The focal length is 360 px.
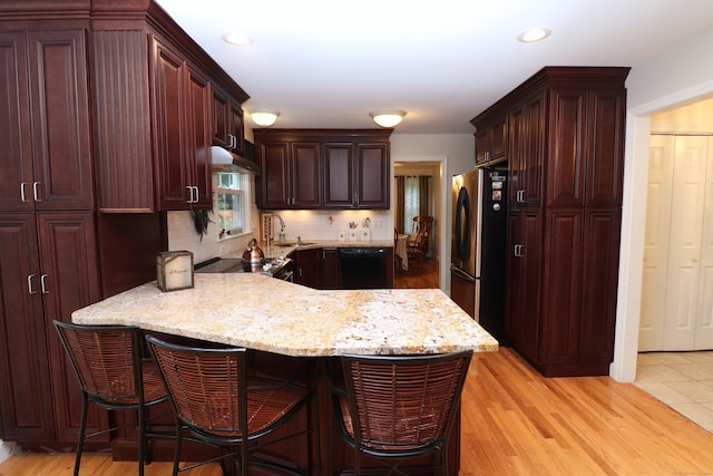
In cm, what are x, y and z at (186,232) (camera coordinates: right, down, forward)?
(-138, -5, 289)

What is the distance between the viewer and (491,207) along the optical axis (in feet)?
11.9

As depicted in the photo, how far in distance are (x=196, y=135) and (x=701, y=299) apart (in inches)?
180

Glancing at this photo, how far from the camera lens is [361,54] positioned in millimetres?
2396

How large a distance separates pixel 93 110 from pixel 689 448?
12.4 feet

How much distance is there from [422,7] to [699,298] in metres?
3.69

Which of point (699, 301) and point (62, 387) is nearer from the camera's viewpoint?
point (62, 387)

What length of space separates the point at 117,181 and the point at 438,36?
1.99 m

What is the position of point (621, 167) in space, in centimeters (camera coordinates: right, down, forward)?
(210, -56, 282)

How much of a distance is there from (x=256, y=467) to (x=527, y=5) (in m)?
2.67

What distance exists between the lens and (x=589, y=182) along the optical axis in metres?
2.83

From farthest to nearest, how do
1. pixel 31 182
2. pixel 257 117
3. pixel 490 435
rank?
pixel 257 117 > pixel 490 435 > pixel 31 182

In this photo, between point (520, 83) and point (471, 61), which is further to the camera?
point (520, 83)

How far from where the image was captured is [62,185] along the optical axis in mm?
1834

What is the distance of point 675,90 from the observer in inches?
93.0

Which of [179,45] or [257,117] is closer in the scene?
[179,45]

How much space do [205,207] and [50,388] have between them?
4.32 ft

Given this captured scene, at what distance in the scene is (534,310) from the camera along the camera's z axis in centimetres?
304

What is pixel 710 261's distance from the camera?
10.8 feet

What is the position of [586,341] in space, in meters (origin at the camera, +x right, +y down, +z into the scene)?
(1.90, 0.86, 2.94)

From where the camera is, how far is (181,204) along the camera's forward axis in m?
2.14

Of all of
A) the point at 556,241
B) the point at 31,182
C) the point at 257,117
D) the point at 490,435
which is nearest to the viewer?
the point at 31,182

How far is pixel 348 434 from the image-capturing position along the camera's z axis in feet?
4.29
